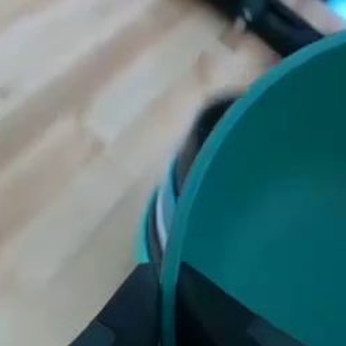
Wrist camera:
* **larger camera distance the spot at x=172, y=265 or the spot at x=36, y=116:** The spot at x=36, y=116
* **depth to the spot at x=61, y=94:** 16 in
* **deeper of the spot at x=61, y=222 and the spot at x=292, y=150:** The spot at x=61, y=222
* **the spot at x=80, y=17 distance to camera:** 19 in
* **depth of the spot at x=266, y=144:** 5 in
* **dist the spot at x=61, y=94 to the spot at x=266, y=144:** 13 in
